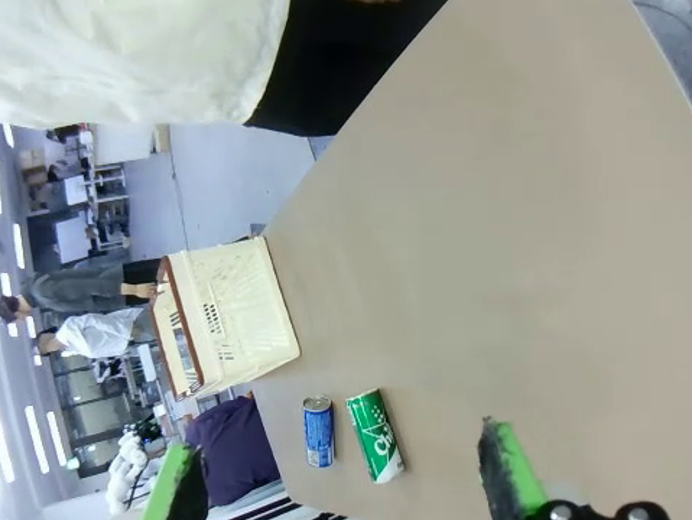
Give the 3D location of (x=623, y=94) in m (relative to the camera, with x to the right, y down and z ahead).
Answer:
(0.219, -0.136, 0.359)

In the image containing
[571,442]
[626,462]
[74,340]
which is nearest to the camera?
[626,462]

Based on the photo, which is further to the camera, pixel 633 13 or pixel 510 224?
pixel 510 224

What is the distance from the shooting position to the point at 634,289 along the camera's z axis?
0.381 meters

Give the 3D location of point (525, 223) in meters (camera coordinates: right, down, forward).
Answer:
(0.170, -0.037, 0.475)

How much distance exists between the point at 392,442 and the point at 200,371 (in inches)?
15.09

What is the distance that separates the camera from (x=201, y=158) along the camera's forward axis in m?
4.577

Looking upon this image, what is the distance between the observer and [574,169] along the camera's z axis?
416 mm

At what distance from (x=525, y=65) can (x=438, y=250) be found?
0.237 m

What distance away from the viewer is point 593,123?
0.391 meters

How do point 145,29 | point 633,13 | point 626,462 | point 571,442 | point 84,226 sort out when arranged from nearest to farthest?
point 633,13 < point 626,462 < point 571,442 < point 145,29 < point 84,226

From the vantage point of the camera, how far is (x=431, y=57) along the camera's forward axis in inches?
21.30

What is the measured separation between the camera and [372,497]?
2.760ft

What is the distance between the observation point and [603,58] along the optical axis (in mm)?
367

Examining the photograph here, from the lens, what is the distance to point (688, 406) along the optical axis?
1.130 ft

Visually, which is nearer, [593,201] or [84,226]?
[593,201]

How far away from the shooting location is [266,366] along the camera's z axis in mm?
959

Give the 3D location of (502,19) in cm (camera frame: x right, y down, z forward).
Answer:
(14.8, -23.3, 44.7)

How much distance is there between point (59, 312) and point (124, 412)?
13.957 feet

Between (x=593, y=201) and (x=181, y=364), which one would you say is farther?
(x=181, y=364)

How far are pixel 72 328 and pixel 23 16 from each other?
3.231 m

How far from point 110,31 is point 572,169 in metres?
0.561

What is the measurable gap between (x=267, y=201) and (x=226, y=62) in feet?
9.007
